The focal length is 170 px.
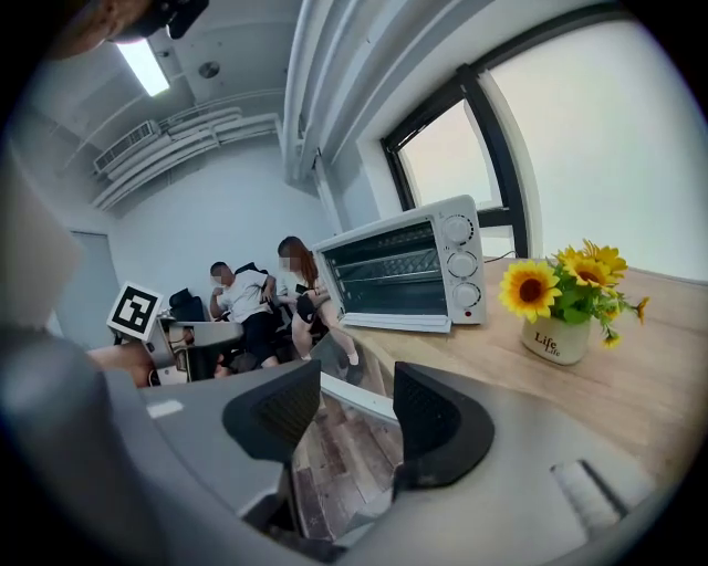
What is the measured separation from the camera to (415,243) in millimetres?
332

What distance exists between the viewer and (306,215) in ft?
6.947

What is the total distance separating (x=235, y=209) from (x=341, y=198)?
1.381 meters

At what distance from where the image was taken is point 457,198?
0.233 m

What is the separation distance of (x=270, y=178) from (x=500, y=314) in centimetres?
260.1

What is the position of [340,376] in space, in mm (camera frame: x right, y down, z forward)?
(-37, 207, 324)

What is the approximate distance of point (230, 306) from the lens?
1.549 m

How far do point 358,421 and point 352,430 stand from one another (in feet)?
0.218

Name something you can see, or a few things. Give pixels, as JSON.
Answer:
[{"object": "white pot", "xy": [558, 338]}]

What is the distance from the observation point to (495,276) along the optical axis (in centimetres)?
46.7

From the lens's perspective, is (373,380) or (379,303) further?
(379,303)

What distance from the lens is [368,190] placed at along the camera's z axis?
134.1 centimetres

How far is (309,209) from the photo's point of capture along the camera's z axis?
6.968 ft

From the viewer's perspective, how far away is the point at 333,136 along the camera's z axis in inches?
52.19

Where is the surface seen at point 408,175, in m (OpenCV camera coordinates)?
(0.450, -0.914, 1.282)

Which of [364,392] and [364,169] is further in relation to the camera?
[364,169]

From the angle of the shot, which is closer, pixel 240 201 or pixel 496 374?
pixel 496 374

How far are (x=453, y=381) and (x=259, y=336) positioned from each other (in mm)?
1487
